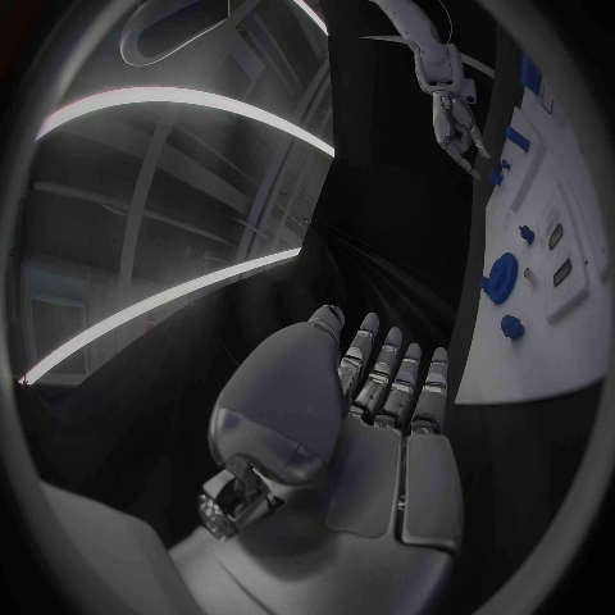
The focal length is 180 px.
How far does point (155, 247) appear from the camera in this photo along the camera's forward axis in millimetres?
1578

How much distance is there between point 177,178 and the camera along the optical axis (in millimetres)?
1436

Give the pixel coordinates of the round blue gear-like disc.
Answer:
(500, 276)

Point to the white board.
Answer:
(537, 346)

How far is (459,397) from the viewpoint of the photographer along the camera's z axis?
0.153 metres
